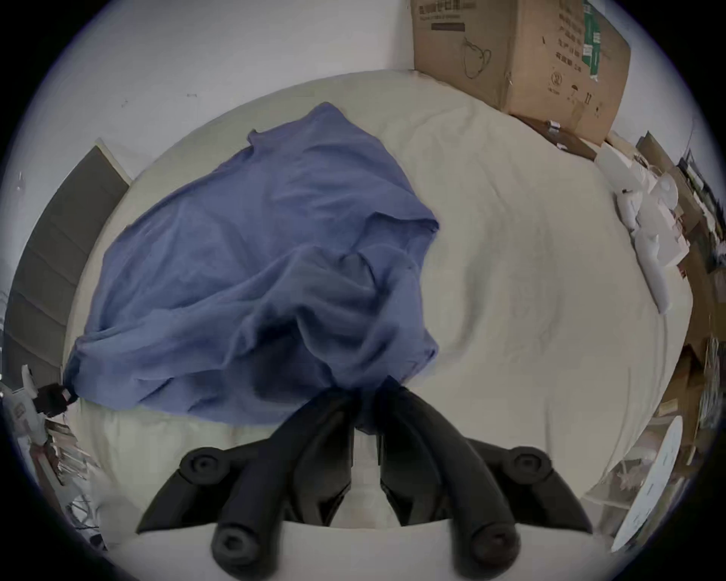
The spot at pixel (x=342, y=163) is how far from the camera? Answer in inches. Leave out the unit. 7.9
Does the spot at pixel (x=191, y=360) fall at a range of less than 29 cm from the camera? yep
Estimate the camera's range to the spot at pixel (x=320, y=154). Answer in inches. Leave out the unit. 8.5
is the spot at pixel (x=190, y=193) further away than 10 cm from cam yep
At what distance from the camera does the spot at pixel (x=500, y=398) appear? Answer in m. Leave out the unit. 0.105
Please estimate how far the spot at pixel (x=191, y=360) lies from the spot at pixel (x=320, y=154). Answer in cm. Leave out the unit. 24.5
